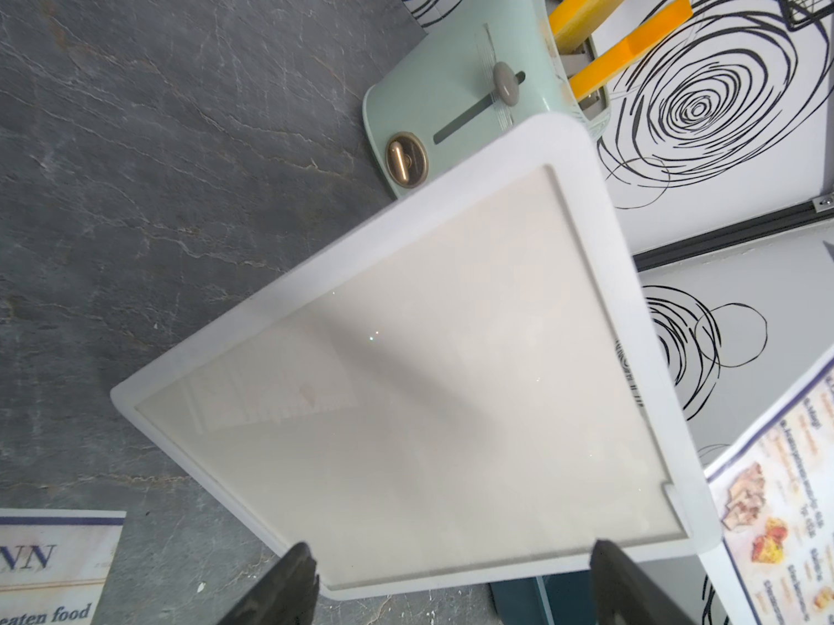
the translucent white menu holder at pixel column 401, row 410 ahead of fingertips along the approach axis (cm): 5
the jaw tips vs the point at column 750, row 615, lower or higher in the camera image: higher
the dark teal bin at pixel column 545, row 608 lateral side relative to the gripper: right
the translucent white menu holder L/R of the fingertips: left
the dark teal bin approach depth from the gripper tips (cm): 11
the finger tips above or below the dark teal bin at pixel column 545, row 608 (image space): above
